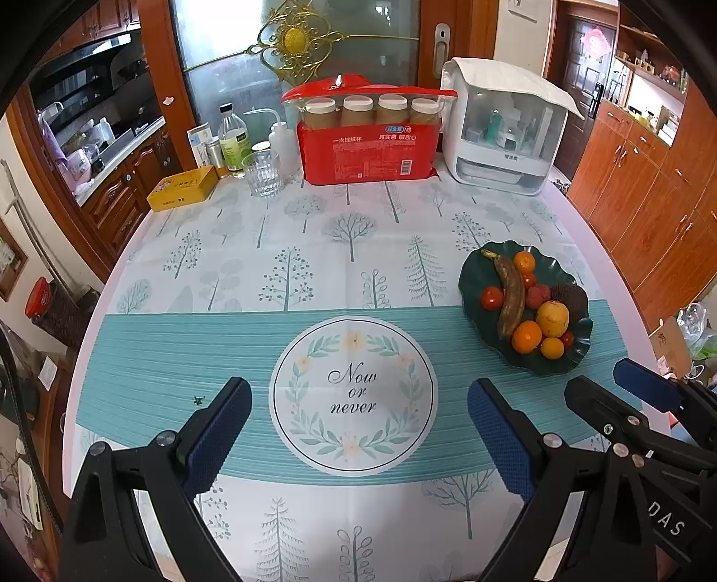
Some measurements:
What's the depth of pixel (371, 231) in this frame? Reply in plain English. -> From the lens, pixel (371, 231) is about 0.477 m away.
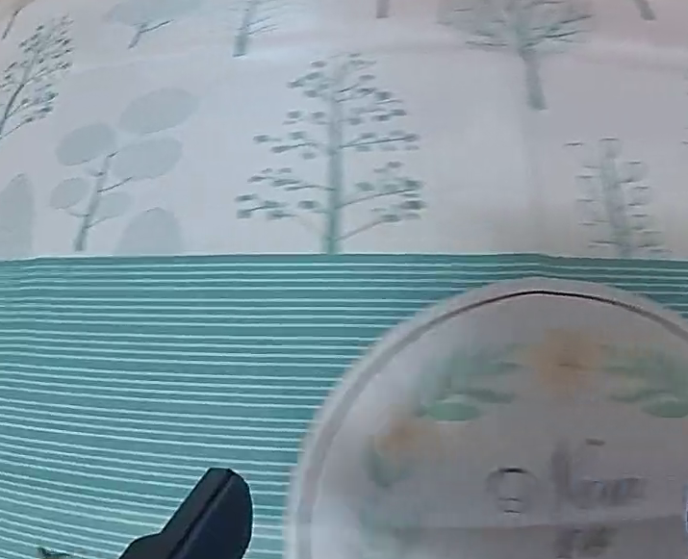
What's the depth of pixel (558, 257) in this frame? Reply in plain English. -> From the lens, pixel (558, 257) is about 0.239 m away.
